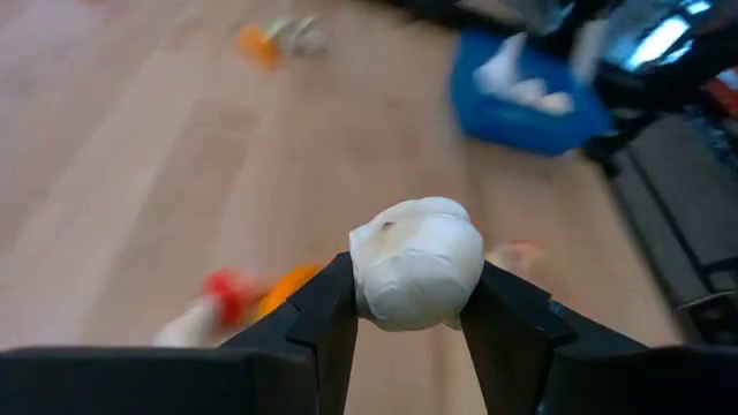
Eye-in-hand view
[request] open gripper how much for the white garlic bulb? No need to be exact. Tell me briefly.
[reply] Best guess: 0.03 meters.
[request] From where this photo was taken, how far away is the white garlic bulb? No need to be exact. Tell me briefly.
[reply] Somewhere near 0.08 meters.
